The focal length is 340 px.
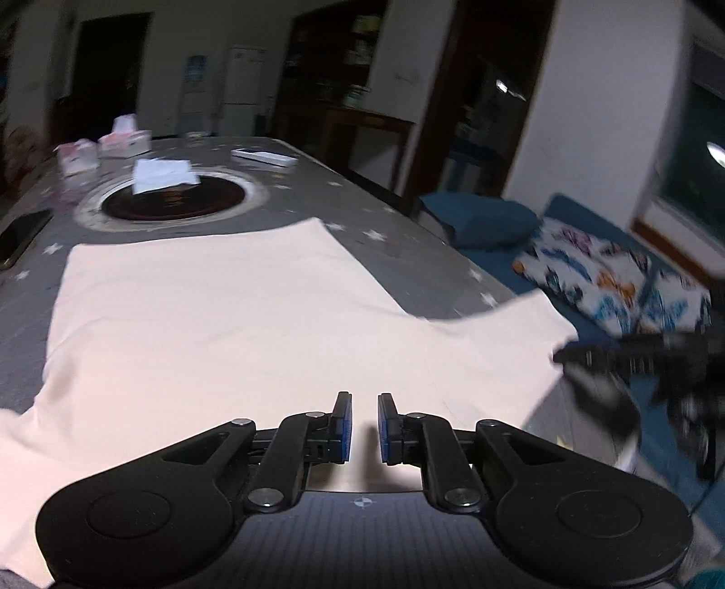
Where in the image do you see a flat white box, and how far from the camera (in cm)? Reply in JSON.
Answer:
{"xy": [265, 156], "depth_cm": 64.0}

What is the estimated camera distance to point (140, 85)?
2.806 meters

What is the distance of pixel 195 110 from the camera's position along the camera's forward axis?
3.434m

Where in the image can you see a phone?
[21, 236]

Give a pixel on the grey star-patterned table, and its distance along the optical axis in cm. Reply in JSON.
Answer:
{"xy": [385, 213], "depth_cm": 50.4}

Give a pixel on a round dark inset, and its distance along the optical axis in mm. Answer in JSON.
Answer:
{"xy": [175, 200], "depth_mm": 412}

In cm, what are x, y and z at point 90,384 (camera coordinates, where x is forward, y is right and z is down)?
(14.6, -16.0, 3.8)

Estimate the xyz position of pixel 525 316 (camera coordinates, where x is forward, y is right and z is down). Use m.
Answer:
(0.324, 0.168, -0.003)

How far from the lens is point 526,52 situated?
2221mm

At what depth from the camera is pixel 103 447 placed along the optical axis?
0.121m

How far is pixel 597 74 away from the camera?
3.539 feet

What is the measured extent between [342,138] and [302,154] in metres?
2.413

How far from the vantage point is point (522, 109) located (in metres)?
1.527

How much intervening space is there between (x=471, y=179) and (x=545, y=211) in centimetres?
179.1

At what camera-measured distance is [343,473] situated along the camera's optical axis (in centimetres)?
15.5

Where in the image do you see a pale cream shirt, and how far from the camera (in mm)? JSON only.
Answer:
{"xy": [204, 317], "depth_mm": 220}

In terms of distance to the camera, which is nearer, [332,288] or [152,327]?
[152,327]

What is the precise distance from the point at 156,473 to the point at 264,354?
15.0 centimetres

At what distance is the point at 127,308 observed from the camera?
204mm

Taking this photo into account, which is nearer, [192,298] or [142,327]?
[142,327]

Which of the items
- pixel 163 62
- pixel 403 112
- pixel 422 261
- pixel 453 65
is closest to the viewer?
pixel 422 261
